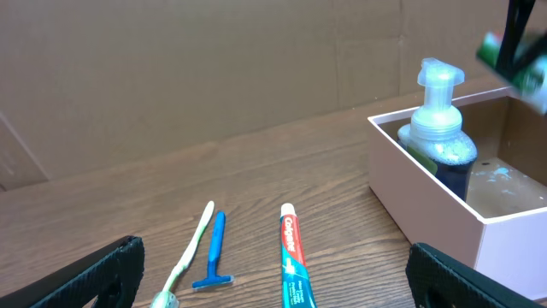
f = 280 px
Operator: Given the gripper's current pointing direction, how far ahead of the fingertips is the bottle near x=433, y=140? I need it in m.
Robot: Along the gripper's pointing direction, the bottle near x=433, y=140 lies ahead of the fingertips by 0.163 m.
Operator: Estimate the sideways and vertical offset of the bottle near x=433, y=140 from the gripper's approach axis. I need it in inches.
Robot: Aligning the claw with the bottle near x=433, y=140 in the gripper frame takes 5.8 in right and 1.1 in down.
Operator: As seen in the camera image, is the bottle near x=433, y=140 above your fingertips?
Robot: Yes.
